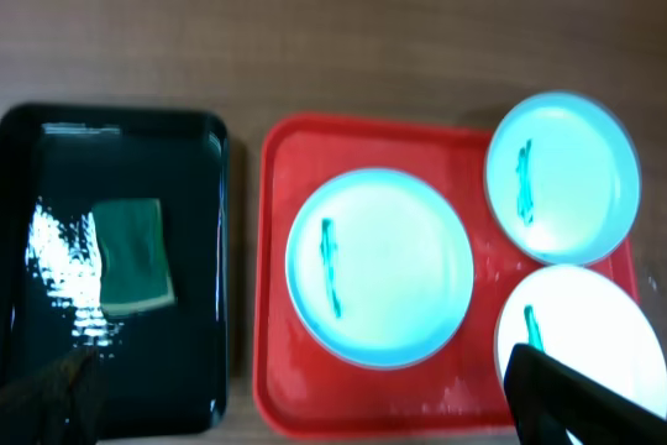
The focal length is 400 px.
> To put the green sponge at the image centre by sliding the object itself, should it move right or left?
right
> Between the black tray at column 85, row 155 and the image centre, which has the smaller pixel x-coordinate, the centre or the object?
the object
